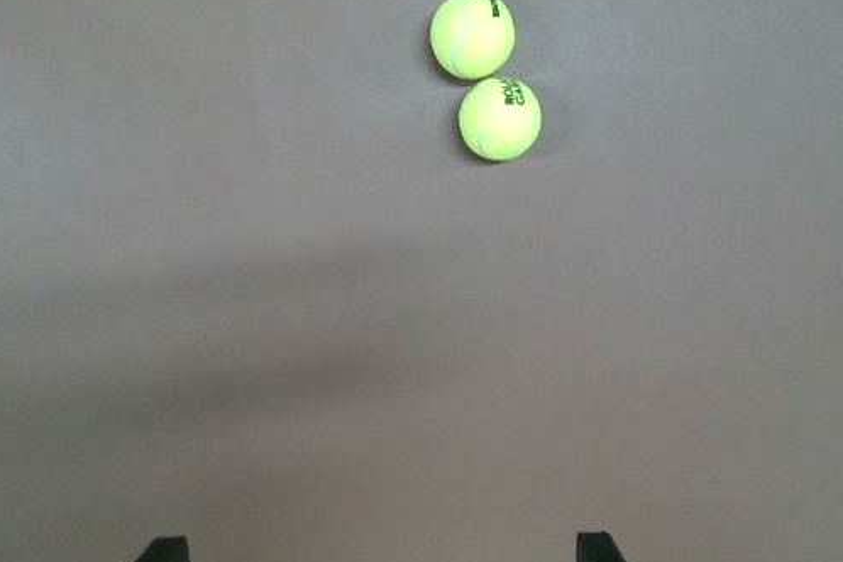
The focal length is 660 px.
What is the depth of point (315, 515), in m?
0.67
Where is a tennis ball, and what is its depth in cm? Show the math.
Location: (469, 24)
Edge pixels: (430, 34), (513, 34)
Apparent size = 513 - 430 = 83 px
True size: about 6.5 cm
Depth = focal length * true size / apparent size = 660 * 6.5 / 83 = 51.7 cm
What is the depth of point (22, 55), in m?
0.56
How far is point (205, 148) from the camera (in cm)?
57.8
